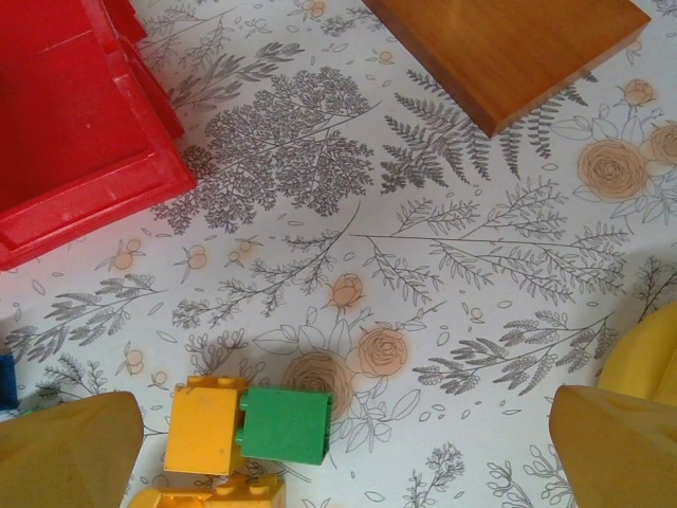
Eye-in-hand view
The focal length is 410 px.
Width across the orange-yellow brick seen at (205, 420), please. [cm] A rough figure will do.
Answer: 3cm
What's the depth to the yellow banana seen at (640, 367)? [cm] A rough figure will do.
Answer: 19cm
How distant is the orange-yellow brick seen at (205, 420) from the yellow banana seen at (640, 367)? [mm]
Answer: 205mm
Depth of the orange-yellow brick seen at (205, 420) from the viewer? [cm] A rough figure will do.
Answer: 20cm
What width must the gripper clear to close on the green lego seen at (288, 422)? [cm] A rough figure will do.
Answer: 4cm
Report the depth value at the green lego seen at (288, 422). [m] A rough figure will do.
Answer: 0.19m
